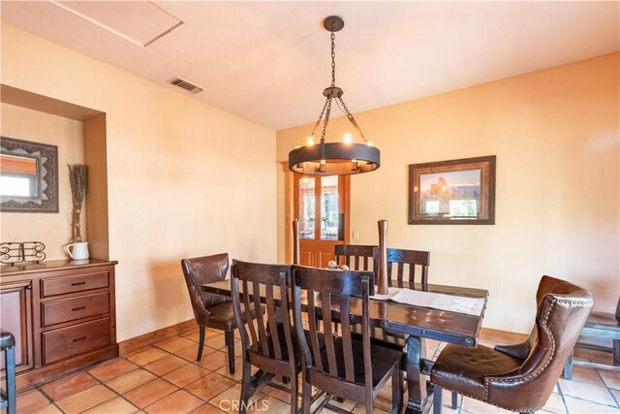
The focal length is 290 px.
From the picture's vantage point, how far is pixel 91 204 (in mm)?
3045

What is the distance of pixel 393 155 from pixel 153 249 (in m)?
3.15

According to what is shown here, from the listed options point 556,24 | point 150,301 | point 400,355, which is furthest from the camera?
point 150,301

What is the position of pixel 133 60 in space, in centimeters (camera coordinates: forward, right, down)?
(280, -170, -141)

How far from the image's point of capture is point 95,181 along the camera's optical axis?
3.00m

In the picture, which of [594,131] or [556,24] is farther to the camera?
[594,131]

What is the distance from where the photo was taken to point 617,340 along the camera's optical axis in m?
2.42

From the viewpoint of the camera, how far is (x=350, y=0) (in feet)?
6.54

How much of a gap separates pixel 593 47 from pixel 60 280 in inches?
202

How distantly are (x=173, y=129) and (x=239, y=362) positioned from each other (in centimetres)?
267

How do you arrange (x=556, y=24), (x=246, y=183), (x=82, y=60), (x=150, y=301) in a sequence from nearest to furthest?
(x=556, y=24), (x=82, y=60), (x=150, y=301), (x=246, y=183)

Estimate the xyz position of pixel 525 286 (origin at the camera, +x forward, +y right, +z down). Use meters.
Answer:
(3.07, 2.27, 0.84)

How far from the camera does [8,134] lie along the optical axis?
8.63ft

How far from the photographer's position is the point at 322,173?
253cm

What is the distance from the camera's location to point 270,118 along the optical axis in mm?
4453

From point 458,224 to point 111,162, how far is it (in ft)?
12.5

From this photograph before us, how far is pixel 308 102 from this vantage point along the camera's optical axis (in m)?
3.81

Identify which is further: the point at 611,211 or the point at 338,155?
the point at 611,211

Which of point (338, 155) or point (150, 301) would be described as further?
point (150, 301)

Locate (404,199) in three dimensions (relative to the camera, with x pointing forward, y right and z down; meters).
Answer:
(3.80, 1.23, -0.10)

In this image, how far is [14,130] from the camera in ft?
8.73

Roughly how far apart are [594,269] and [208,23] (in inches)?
160

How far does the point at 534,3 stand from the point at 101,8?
308cm
